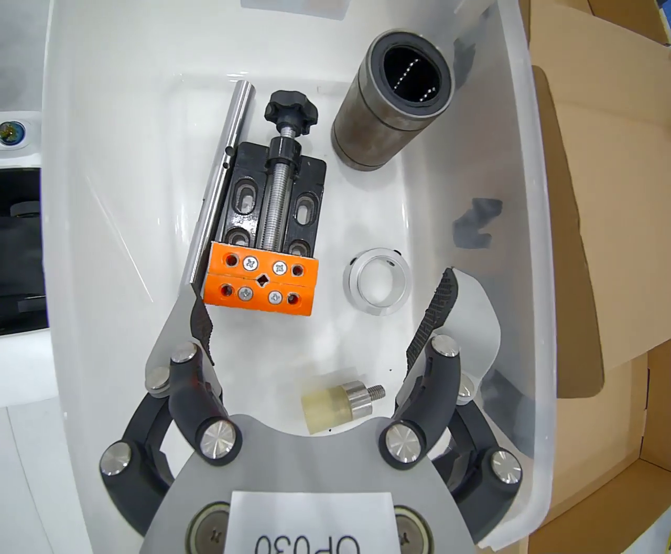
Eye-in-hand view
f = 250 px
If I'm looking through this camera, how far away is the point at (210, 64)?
17.0 cm
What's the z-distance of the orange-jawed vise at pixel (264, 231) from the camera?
14.7 cm
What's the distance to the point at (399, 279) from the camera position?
19.9 cm
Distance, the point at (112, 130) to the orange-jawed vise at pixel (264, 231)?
12.6 cm
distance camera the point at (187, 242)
17.1 cm
